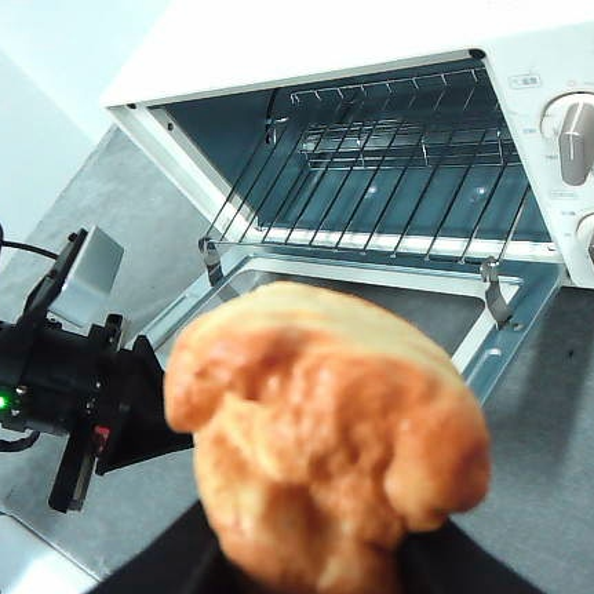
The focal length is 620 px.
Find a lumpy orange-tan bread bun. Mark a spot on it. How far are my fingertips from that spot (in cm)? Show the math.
Where the fingertips would meet: at (313, 478), depth ≈ 12.3 cm
Lumpy orange-tan bread bun: at (325, 441), depth ≈ 7.9 cm
Forward = object depth − fingertip depth = 7.9 − 12.3 = -4.4 cm
Right of the fingertips ≈ 0.1 cm
Down from the fingertips ≈ -1.5 cm
Straight-line distance = √(forward² + right² + down²) = √((-4.4)² + 0.1² + (-1.5)²) = 4.6 cm
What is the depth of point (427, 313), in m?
0.45
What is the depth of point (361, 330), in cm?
9.4
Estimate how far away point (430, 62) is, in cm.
27.9
